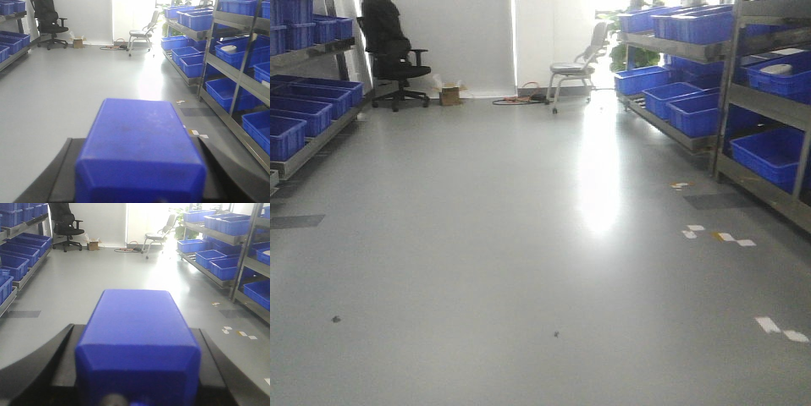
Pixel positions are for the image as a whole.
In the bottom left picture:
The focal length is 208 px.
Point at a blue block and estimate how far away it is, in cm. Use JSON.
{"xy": [137, 350], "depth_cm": 7.1}
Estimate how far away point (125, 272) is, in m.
3.229
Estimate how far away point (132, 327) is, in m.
0.083
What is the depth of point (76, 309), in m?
2.143
